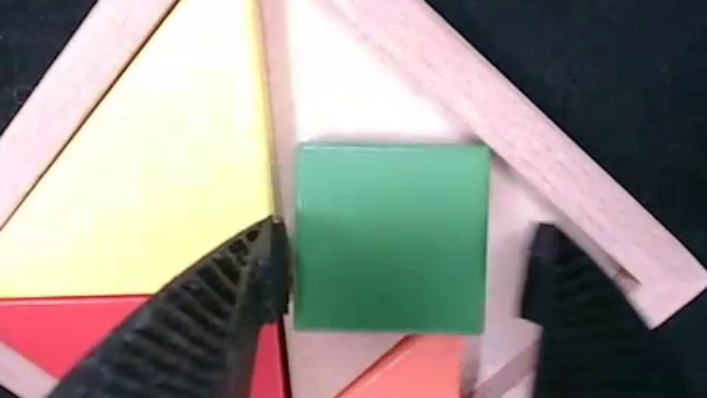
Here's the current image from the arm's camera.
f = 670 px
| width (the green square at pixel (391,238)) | 1.4 inches. |
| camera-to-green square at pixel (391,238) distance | 5.0 inches. |
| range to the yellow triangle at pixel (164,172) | 5.2 inches. |
